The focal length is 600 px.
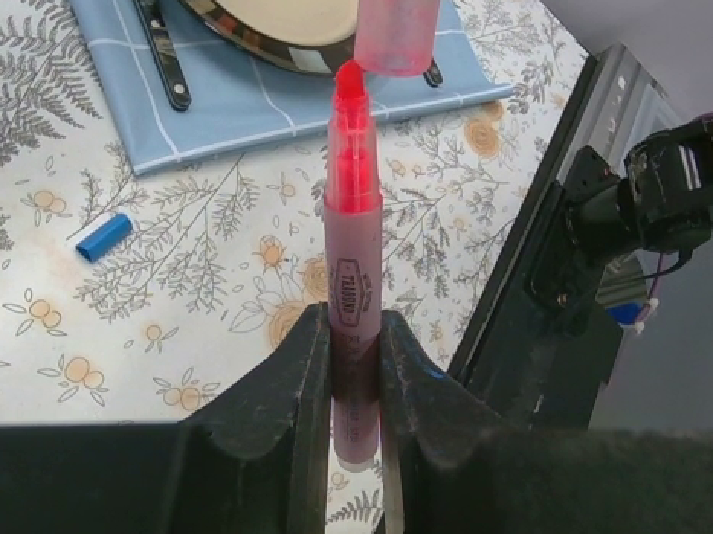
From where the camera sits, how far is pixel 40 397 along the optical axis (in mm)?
297

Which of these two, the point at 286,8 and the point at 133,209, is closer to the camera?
the point at 133,209

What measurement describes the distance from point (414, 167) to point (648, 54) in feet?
1.347

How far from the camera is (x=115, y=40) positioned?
363 millimetres

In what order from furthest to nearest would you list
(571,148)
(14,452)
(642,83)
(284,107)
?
(642,83), (571,148), (284,107), (14,452)

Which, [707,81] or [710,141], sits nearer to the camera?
[710,141]

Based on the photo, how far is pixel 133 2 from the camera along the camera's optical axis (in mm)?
381

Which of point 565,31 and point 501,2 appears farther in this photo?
point 565,31

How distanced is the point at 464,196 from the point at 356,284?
39.2 cm

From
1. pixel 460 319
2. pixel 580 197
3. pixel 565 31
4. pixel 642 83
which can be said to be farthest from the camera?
pixel 642 83

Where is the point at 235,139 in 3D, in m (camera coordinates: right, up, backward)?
(-0.077, 0.082, -0.381)

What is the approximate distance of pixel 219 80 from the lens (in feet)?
1.309

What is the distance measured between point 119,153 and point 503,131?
0.339 metres

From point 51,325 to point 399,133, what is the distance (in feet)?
0.948

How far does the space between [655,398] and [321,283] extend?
1.148 ft

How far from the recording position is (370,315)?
0.400ft

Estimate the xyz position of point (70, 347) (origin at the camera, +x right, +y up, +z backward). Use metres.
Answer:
(-0.148, -0.041, -0.310)

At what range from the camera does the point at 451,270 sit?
0.461 metres

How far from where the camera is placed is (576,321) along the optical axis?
509 mm

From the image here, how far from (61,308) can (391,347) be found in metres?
0.257

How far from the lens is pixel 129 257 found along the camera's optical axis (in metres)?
0.339

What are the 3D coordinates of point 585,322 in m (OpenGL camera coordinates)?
(0.198, -0.048, -0.517)

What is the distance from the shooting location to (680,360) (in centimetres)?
58.4
